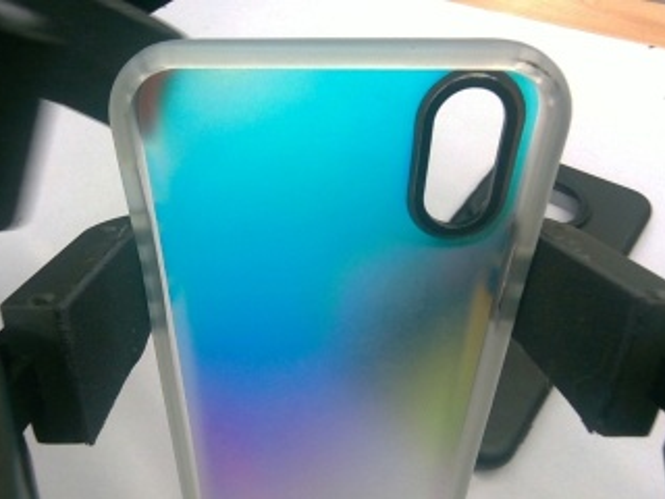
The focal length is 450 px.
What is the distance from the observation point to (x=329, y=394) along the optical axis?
9.0 cm

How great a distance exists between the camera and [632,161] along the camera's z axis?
268 millimetres

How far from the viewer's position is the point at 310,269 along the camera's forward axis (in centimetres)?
7.8

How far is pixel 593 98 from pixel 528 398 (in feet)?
0.700

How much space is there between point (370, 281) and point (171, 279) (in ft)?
0.119

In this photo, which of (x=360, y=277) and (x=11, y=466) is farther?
(x=360, y=277)

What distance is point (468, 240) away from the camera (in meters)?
0.079

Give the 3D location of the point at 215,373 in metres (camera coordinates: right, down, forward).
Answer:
(-0.023, 0.024, 0.087)

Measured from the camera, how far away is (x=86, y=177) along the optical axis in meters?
0.304

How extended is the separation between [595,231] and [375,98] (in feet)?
0.659

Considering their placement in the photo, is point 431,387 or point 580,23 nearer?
point 431,387

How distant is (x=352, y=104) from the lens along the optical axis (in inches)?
2.68

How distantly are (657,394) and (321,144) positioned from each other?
0.204ft

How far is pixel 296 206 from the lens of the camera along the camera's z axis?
0.074 m

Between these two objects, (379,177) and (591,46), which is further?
(591,46)

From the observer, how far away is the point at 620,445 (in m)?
0.181

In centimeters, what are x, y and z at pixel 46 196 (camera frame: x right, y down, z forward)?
(-19.9, -3.7, 29.6)
